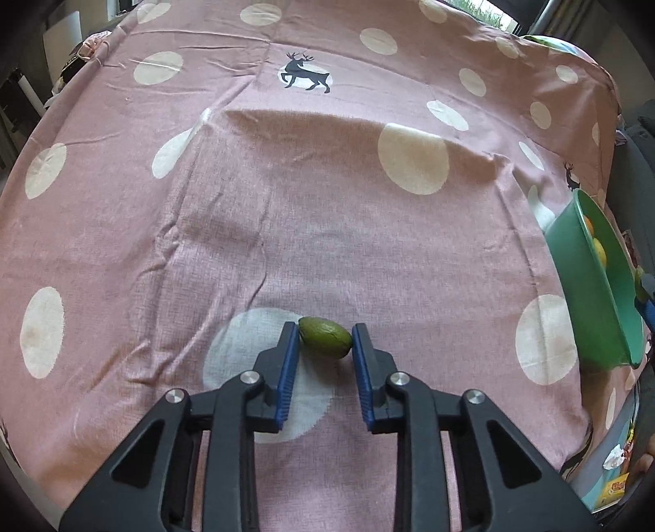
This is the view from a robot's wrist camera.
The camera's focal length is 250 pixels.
please estimate depth for the small green fruit near (x=326, y=337) Answer: about 11.0 cm
So which is further, the pink spotted cloth near (x=327, y=229) or the spot at pixel (x=337, y=341)? Answer: the pink spotted cloth near (x=327, y=229)
What depth would a depth sensor at the camera report for the spot at pixel (x=391, y=213)? Answer: about 17.0 cm
How far does the spot at pixel (x=529, y=379) lie from the point of view of this shot? Answer: about 12.3 cm
What distance separates the spot at pixel (x=310, y=153) from the camera? Answer: about 16.5 cm
